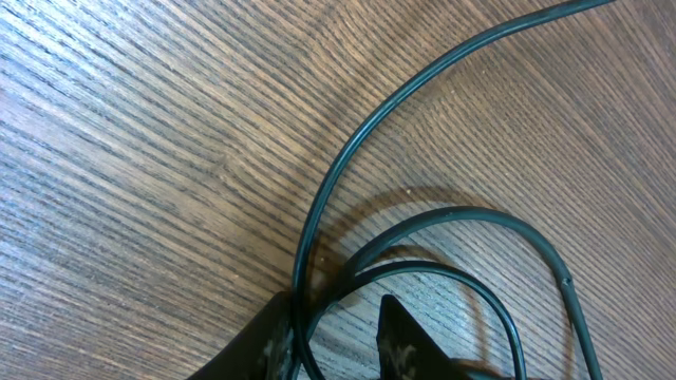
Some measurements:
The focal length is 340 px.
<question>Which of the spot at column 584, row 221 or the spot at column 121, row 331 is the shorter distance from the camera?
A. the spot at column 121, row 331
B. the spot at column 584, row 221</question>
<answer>A</answer>
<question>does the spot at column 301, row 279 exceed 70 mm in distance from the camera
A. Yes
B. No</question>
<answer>A</answer>
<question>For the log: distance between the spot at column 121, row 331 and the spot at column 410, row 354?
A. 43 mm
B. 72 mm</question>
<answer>B</answer>
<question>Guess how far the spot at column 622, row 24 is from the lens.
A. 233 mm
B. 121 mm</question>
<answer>B</answer>
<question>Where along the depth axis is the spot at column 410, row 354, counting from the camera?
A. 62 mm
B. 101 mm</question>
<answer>A</answer>
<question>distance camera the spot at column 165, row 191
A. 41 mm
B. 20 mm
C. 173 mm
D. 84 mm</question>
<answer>D</answer>
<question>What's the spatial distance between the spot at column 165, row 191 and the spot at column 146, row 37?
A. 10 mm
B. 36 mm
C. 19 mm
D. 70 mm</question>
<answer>B</answer>
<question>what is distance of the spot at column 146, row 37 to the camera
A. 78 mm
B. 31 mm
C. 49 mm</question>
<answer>A</answer>
